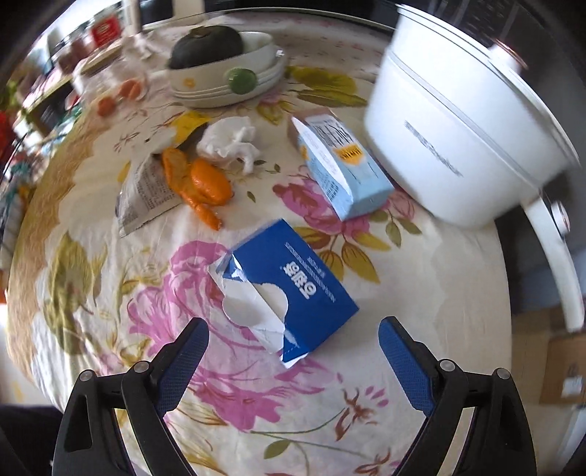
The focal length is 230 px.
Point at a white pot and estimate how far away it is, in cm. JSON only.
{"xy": [456, 127], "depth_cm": 11.3}
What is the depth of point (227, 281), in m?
0.160
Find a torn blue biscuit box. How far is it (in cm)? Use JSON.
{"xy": [279, 291], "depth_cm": 14.8}
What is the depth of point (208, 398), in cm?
13.9
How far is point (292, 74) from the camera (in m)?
0.274
